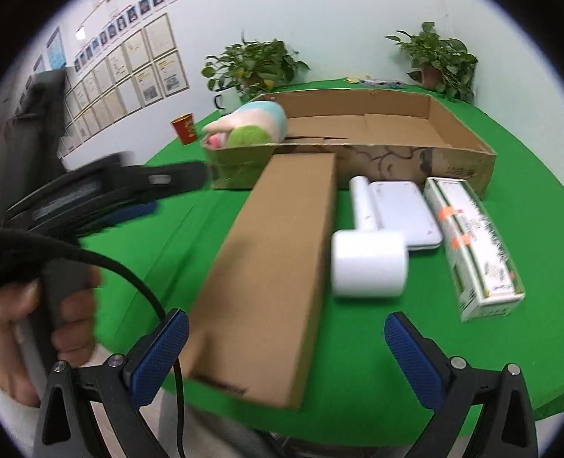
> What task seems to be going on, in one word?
Grasping
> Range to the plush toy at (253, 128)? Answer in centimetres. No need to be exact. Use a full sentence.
The range from the camera to the plush toy at (253, 128) is 30cm.
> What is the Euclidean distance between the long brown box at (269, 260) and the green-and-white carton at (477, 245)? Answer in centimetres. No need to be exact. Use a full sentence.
The actual distance between the long brown box at (269, 260) and the green-and-white carton at (477, 245) is close to 20cm.
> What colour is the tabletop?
Bright green
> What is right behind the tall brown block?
An open cardboard box is right behind the brown block.
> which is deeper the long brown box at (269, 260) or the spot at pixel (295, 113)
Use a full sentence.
Of the two, the long brown box at (269, 260) and the spot at pixel (295, 113), the farther is the spot at pixel (295, 113).
